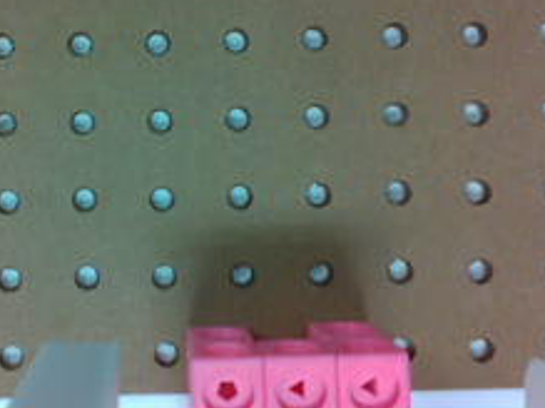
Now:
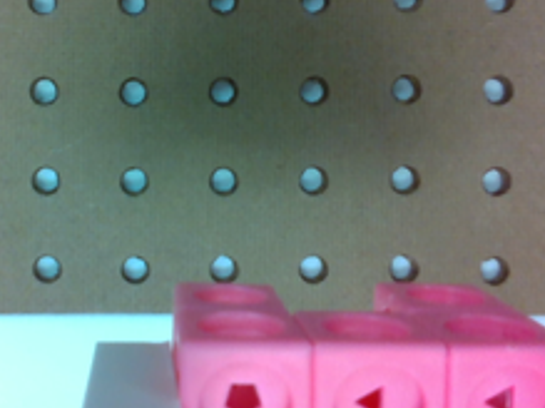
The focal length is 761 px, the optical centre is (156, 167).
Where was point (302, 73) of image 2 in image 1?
[308, 180]
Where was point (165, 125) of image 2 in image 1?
[190, 227]
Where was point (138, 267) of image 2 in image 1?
[168, 351]
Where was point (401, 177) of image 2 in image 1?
[397, 269]
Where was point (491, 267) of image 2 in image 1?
[478, 345]
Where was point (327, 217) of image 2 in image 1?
[333, 305]
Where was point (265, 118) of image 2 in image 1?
[276, 219]
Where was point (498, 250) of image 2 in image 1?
[484, 331]
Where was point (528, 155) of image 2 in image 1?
[507, 248]
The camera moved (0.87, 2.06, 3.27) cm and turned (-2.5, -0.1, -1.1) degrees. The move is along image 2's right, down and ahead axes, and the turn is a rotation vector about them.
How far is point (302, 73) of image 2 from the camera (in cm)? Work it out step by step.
Match in image 1: (308, 180)
Lens distortion: small
With the camera's turn undone = (308, 180) rotated by (2.5, 0.1, 1.1) degrees = (309, 150)
Shift in y = 150 - 73 = 77 px
Pixels from centre = 150 - 167 = -17 px
Depth = (focal length * move down - pixels from centre * move ahead) / shift = (761 * 2.06 - (-17) * 3.27) / 77 = (1567.66 - (-55.59)) / 77 = 1623.25 / 77 = 21.1 cm
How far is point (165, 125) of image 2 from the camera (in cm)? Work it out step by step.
Match in image 1: (190, 227)
Lens distortion: small
With the camera's turn undone = (190, 227) rotated by (2.5, 0.1, 1.1) degrees = (190, 194)
Shift in y = 194 - 125 = 69 px
Pixels from centre = 194 - 167 = 27 px
Depth = (focal length * move down - pixels from centre * move ahead) / shift = (761 * 2.06 - 27 * 3.27) / 69 = (1567.66 - 88.29) / 69 = 1479.37 / 69 = 21.4 cm
